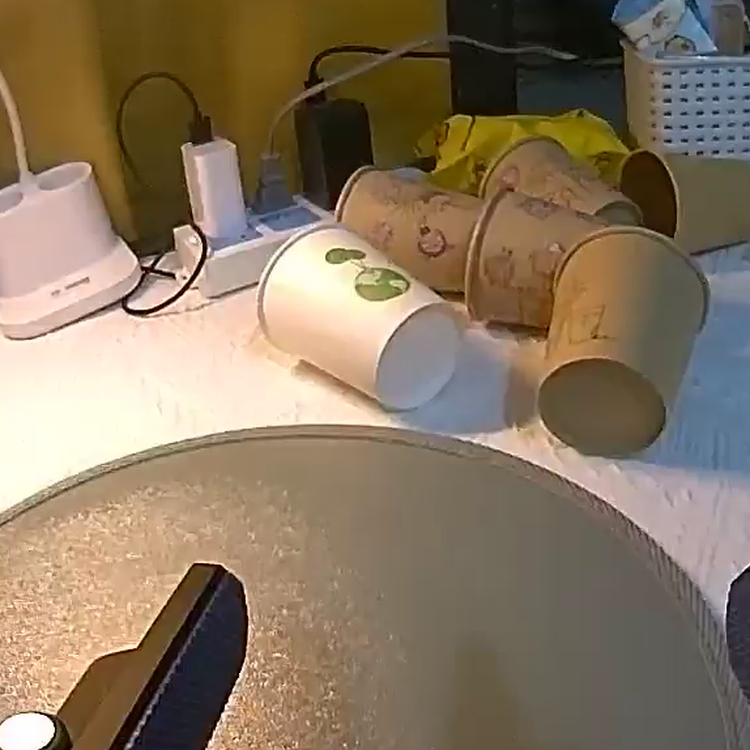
In the photo, the brown cup appears, relative to the lit desk lamp, more to the right.
The translation of the lit desk lamp at (28,235) that puts it where the white basket at (703,98) is, in camera coordinates, is 434 millimetres right, 87 millimetres up and 28 millimetres forward.
toward the lit desk lamp, the camera-relative depth direction for the brown cup: farther
The vertical direction in the picture that takes the white basket at (703,98) to the brown cup is down.
